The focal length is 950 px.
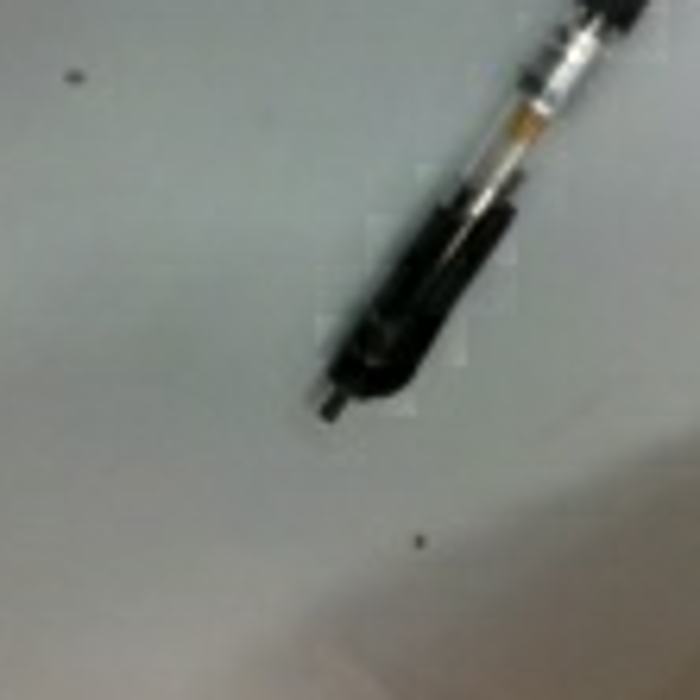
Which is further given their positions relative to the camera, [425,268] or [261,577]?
[261,577]

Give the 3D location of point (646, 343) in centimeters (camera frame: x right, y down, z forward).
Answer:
(6.4, -0.1, 20.4)

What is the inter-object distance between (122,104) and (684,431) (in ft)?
0.451

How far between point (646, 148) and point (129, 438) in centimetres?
12.5

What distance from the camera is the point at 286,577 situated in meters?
0.224

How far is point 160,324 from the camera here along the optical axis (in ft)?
0.672

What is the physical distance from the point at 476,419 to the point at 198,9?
0.101m

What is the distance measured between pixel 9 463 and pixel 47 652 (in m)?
0.049

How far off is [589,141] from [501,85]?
2.1 centimetres

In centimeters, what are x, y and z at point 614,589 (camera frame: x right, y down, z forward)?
(6.3, 5.7, 22.5)

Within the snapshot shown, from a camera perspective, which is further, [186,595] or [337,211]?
[186,595]

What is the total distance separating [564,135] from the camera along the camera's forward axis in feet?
0.625

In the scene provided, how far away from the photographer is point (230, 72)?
7.43 inches

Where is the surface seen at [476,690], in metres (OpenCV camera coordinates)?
(0.031, 0.084, 0.234)

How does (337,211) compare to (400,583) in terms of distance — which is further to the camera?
(400,583)

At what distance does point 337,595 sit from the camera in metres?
0.226

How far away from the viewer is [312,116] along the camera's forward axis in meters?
0.191

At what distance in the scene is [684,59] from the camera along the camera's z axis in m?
0.186

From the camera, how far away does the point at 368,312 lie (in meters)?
0.200

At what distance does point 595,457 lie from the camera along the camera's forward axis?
213 mm
